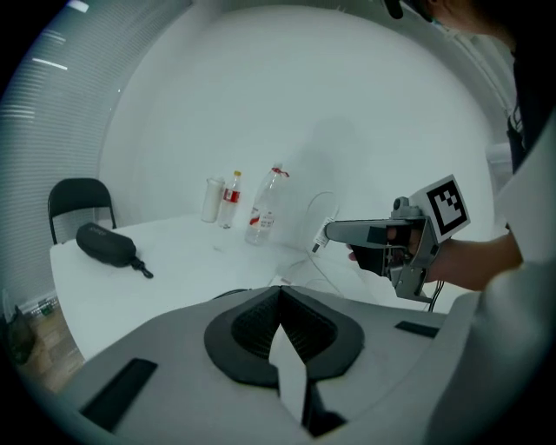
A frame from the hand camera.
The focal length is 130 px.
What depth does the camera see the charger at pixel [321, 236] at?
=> 7.8 inches
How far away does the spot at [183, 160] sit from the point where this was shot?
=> 22.1 inches
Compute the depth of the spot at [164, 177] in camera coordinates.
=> 23.3 inches
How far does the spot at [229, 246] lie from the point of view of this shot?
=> 16.7 inches
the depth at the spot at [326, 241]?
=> 7.8 inches
